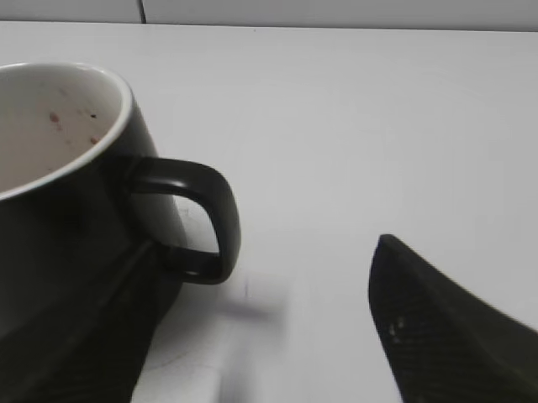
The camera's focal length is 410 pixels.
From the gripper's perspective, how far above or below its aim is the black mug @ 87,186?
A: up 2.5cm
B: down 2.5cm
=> A
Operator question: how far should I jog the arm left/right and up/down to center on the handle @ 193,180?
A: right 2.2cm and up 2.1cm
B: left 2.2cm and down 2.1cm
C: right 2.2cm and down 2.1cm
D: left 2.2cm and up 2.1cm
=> D
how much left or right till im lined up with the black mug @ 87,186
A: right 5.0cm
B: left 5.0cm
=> B
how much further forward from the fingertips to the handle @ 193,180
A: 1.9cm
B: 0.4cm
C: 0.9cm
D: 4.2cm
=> A
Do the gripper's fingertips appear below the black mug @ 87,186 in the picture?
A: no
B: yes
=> B
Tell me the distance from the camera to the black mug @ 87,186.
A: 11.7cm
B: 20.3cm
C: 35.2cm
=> A
